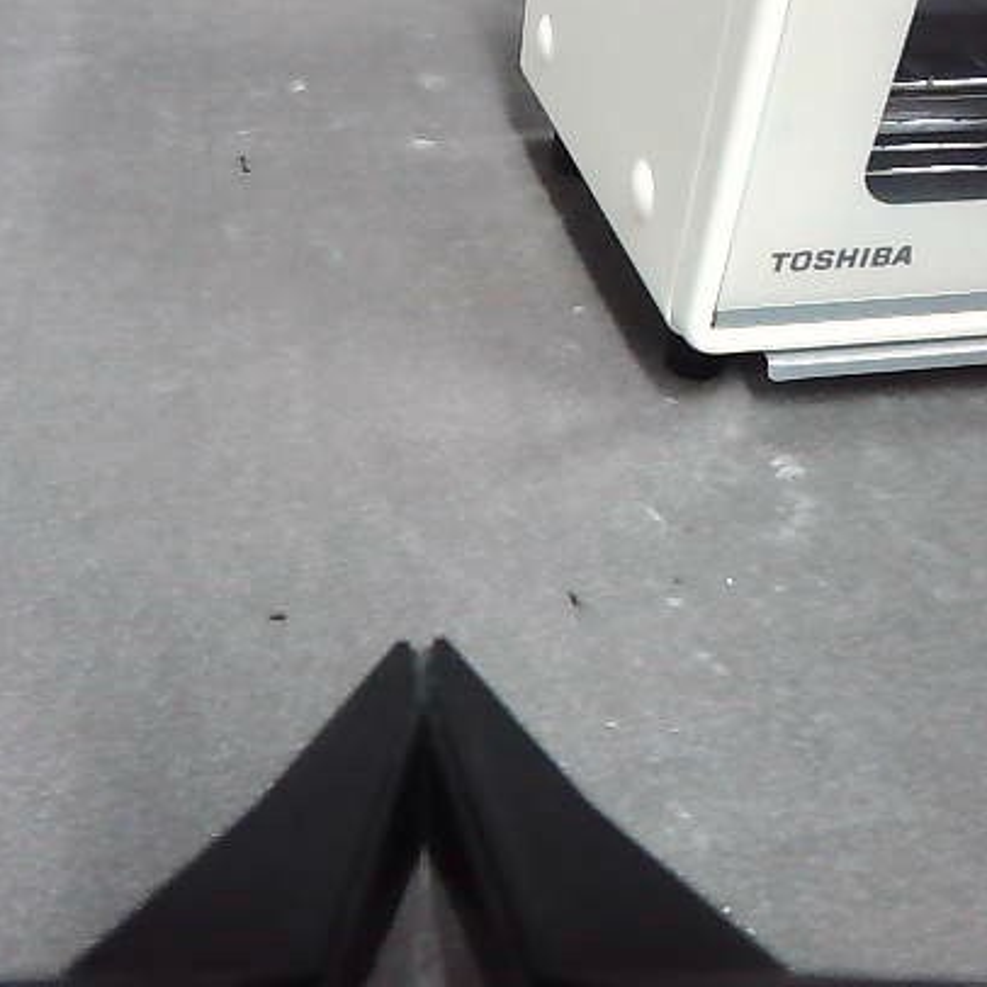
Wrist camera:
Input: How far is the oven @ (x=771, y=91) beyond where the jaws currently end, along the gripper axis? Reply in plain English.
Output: Measured along the approach axis, the fingertips are short of the oven @ (x=771, y=91) by 17.4 centimeters.
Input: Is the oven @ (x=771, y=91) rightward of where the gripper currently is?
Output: yes
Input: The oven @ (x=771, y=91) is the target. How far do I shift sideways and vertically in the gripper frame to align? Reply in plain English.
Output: Aligning the claw with the oven @ (x=771, y=91) in gripper coordinates takes 8.3 centimeters to the right and 4.8 centimeters up.
